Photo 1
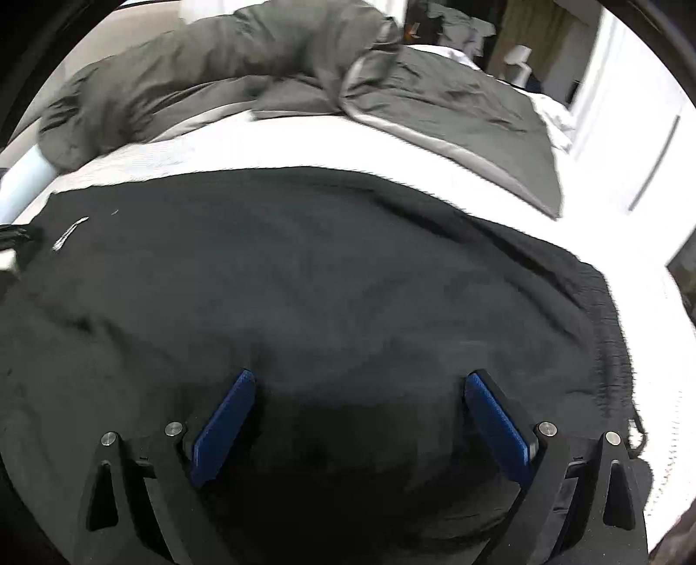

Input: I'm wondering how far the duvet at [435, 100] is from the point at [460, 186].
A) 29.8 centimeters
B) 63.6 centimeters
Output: A)
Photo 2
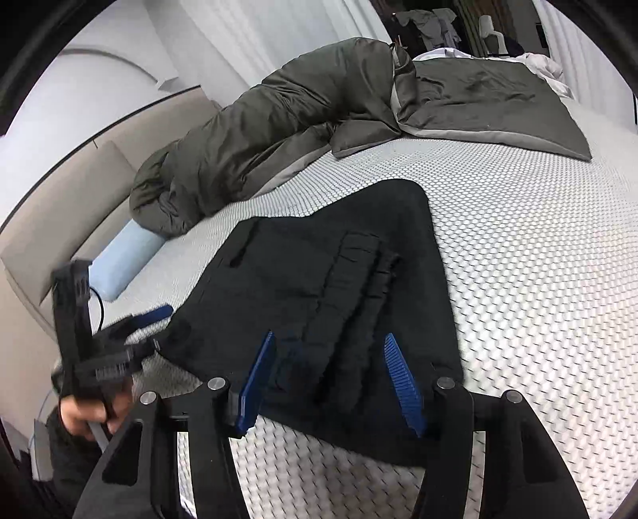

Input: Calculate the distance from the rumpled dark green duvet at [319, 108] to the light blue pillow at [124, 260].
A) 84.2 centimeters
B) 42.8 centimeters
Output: A)
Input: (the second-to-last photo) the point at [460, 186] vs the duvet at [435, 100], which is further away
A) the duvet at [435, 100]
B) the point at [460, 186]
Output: A)
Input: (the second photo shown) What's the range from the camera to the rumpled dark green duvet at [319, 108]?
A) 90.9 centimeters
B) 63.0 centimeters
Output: B)
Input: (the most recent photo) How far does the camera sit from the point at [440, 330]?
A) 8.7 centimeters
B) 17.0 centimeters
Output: B)
